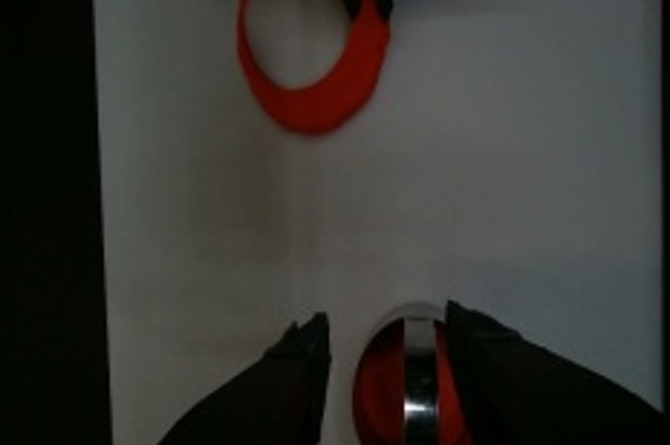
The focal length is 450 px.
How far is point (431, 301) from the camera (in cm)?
20.3
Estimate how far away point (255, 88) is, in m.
0.20
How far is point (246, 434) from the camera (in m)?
0.08
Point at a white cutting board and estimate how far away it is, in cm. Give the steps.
Pixel: (503, 160)
Edges: (108, 248), (659, 248)
Span in pixels = 659 - 108 = 551 px
True span ~ 25.2 cm
Depth = focal length * true span / span in pixels = 450 * 25.2 / 551 = 20.6 cm
